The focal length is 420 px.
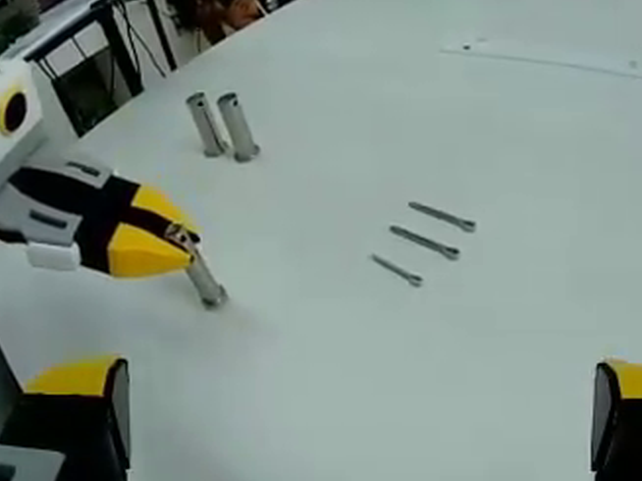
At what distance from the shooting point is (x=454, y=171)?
0.307 meters

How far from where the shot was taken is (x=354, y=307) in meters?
0.244

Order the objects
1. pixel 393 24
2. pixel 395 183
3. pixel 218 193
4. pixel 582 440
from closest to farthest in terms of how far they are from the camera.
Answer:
pixel 582 440 < pixel 395 183 < pixel 218 193 < pixel 393 24

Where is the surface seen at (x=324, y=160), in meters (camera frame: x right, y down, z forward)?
(0.003, -0.069, 0.355)

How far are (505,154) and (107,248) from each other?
0.291 meters

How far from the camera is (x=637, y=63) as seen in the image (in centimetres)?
36.2

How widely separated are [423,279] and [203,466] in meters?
0.165

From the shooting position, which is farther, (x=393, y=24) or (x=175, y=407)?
(x=393, y=24)

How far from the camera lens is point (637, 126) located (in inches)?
11.38

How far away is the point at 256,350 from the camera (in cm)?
23.8

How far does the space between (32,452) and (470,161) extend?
1.061 feet

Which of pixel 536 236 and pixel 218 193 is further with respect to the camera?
pixel 218 193

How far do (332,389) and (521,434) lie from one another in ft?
0.322

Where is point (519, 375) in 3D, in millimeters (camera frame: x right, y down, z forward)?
(98, 72, 187)

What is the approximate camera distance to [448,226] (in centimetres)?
27.0

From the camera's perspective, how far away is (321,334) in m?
0.236

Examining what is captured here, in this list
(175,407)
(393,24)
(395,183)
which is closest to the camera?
(175,407)

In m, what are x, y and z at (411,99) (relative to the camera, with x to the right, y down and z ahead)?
(0.092, -0.143, 0.400)

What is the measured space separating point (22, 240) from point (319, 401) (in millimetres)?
182

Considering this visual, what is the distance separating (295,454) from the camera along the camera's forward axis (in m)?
0.188

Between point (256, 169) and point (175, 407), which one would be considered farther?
point (256, 169)

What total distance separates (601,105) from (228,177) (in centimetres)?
36.7

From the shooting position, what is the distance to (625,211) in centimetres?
23.4
